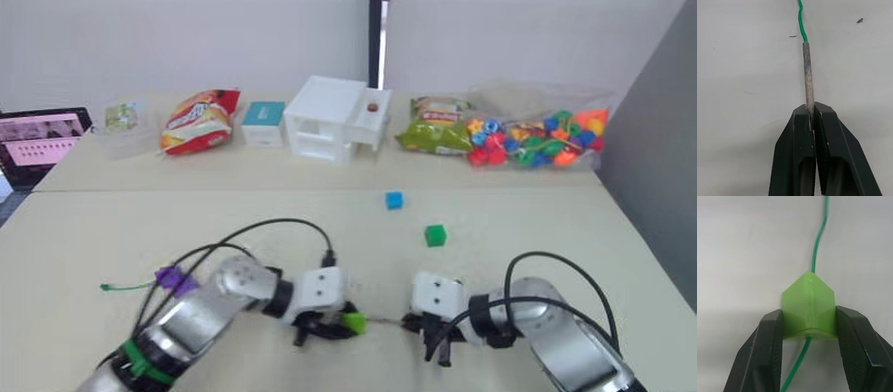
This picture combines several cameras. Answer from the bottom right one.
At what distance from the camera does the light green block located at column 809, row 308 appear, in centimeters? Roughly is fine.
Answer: Maybe 9 centimeters.
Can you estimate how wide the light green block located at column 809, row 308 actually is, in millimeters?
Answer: I'd estimate 30 millimeters.
